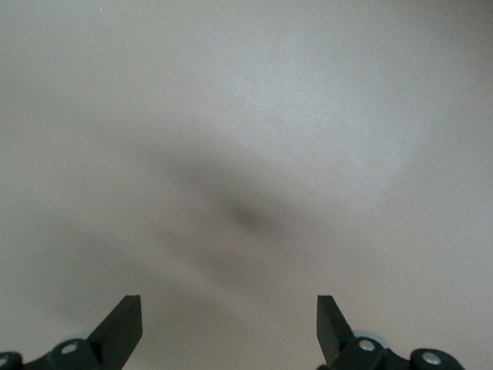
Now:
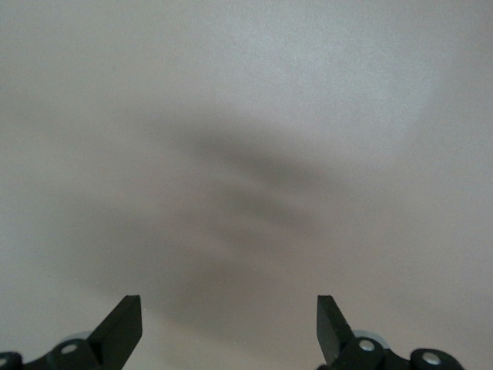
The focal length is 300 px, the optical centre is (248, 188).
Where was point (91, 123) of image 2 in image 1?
[86, 147]
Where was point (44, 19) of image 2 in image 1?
[61, 48]
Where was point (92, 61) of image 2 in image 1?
[99, 91]
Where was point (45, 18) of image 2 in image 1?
[62, 47]
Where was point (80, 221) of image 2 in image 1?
[55, 240]
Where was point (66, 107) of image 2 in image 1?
[65, 129]
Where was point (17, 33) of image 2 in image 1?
[32, 55]
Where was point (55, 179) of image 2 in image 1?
[38, 195]
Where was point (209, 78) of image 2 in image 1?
[207, 124]
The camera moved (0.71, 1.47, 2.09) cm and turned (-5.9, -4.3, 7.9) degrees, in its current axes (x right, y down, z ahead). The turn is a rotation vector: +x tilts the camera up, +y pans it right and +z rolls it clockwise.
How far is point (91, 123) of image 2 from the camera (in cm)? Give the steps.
Match in image 1: (86, 147)
Lens distortion: small
With the camera's turn undone = (86, 147) rotated by (5.9, 4.3, -7.9) degrees = (106, 138)
Parallax in x = 106 - 91 = 15 px
Pixels from centre = 106 - 248 = -142 px
Depth = (focal length * move right - pixels from centre * move ahead) / parallax = (300 * 0.71 - (-142) * 2.09) / 15 = (213 - (-296.78)) / 15 = 509.78 / 15 = 34.0 cm
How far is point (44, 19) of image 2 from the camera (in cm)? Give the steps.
Match in image 1: (61, 48)
Lens distortion: small
With the camera's turn undone = (61, 48) rotated by (5.9, 4.3, -7.9) degrees = (63, 42)
Parallax in y = 42 - 19 = 23 px
Pixels from centre = 42 - 188 = -146 px
Depth = (focal length * move down - pixels from centre * move ahead) / parallax = (300 * 1.47 - (-146) * 2.09) / 23 = (441 - (-305.14)) / 23 = 746.14 / 23 = 32.4 cm
